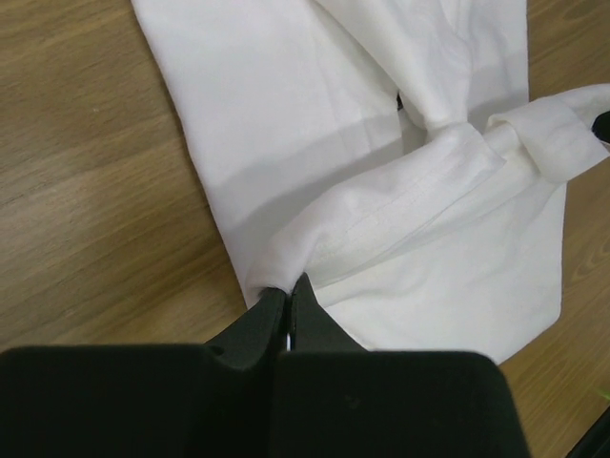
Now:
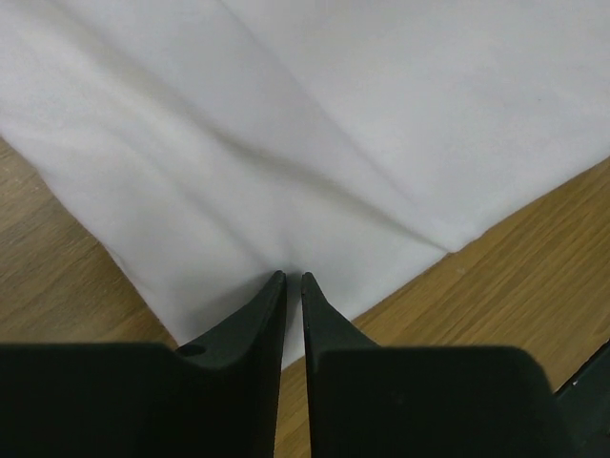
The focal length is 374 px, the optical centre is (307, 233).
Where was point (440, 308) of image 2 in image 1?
out of view
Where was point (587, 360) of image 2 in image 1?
out of view
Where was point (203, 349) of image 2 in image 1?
on the gripper
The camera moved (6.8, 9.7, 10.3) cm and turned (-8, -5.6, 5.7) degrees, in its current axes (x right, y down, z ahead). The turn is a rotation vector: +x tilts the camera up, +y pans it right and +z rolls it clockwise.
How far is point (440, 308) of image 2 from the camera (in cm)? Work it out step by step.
Match in image 1: out of view, so can't triangulate
Depth by eye ≈ 19.5 cm
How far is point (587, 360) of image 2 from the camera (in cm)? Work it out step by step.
Match in image 1: out of view, so can't triangulate
Depth by eye ≈ 27.0 cm
